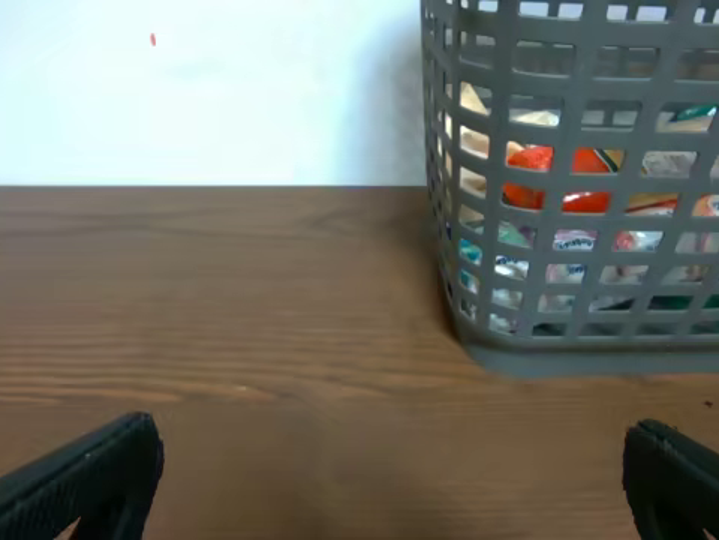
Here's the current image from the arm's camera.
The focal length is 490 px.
white wall in frame = True
